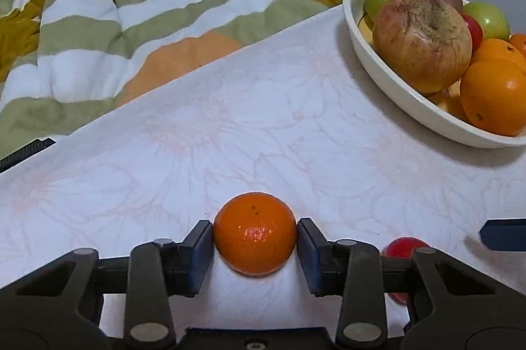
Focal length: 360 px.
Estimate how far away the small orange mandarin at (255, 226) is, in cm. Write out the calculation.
True span ~ 3.6 cm
Endpoints: (255, 192), (255, 275)
Span in the image = 275 - 192 = 83 px
Depth = focal length * true span / span in the image = 360 * 3.6 / 83 = 15.6 cm
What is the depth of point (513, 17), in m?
0.614
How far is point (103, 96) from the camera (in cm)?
43.2
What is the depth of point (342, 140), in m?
0.218
